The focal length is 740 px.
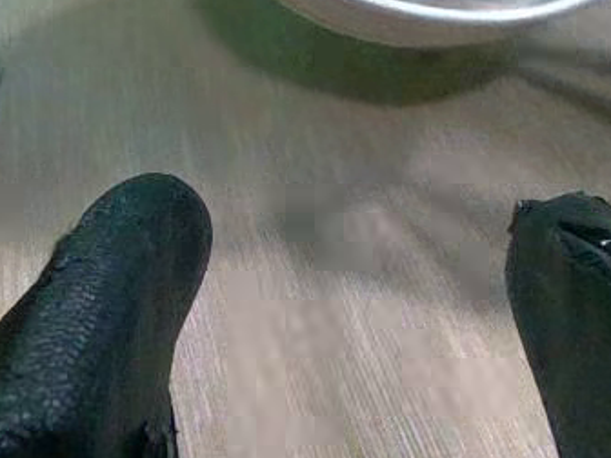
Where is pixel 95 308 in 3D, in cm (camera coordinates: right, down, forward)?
(-1.9, 0.7, 6.8)

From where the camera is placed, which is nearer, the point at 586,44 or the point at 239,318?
the point at 239,318

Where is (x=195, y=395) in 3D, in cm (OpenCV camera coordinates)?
(-3.0, 4.4, 20.5)

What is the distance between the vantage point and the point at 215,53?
29.6cm

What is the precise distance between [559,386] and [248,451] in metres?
0.121

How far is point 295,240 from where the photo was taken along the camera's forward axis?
0.236m

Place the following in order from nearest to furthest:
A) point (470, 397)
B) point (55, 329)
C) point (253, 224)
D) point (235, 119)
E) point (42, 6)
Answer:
point (55, 329) → point (470, 397) → point (253, 224) → point (235, 119) → point (42, 6)

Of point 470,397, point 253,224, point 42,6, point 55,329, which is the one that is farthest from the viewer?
point 42,6

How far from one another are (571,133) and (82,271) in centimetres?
22.5

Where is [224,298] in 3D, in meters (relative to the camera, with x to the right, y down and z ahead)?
(-0.024, 0.020, 0.223)

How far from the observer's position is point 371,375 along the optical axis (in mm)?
206

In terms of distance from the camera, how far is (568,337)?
0.085m

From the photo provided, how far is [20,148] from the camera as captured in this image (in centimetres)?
26.8

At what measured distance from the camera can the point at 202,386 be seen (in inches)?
8.13

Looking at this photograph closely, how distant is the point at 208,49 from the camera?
29.8 cm

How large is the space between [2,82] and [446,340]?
0.658 ft

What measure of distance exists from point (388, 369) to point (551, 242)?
12.5 cm

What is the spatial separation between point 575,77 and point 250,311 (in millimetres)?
156

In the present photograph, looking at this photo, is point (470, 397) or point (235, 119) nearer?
point (470, 397)

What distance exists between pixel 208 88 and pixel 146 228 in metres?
0.208

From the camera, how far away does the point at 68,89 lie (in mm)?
286

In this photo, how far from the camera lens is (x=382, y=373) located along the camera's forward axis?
206 millimetres
